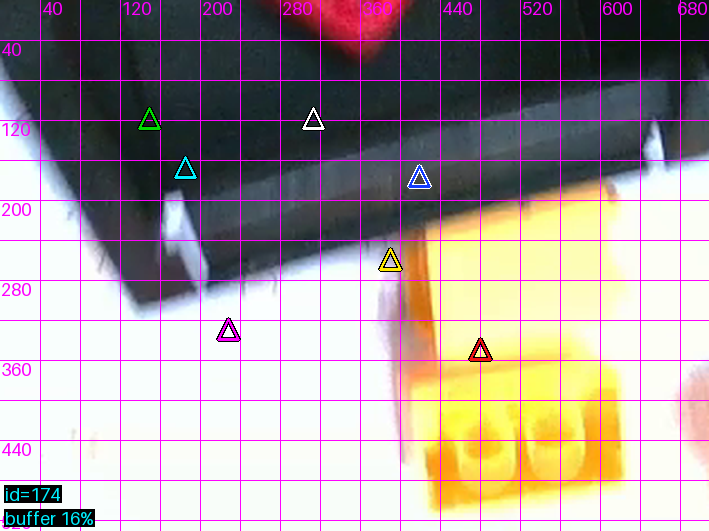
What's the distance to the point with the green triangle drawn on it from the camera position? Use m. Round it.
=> 0.19 m.
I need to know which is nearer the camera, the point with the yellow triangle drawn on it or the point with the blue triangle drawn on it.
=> The point with the blue triangle drawn on it.
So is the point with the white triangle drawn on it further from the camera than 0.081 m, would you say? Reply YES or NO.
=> YES.
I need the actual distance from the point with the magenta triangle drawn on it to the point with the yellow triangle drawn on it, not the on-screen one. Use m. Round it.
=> 0.04 m.
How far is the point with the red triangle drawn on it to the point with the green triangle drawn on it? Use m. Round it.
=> 0.09 m.
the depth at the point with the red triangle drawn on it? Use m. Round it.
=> 0.20 m.
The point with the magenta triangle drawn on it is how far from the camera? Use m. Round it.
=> 0.21 m.
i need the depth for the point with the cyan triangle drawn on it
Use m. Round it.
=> 0.19 m.
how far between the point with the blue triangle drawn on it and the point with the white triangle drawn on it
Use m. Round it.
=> 0.04 m.
